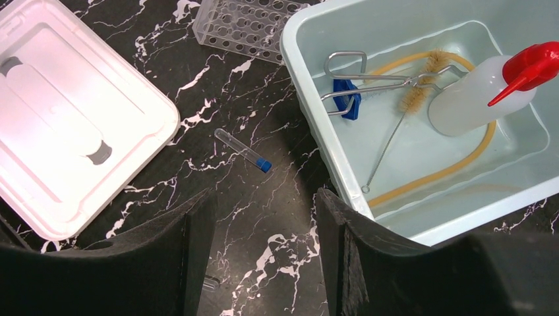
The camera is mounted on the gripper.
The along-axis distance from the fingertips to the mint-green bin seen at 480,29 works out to 10.6 in.
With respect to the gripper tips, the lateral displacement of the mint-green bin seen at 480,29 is 10.4 in to the right.
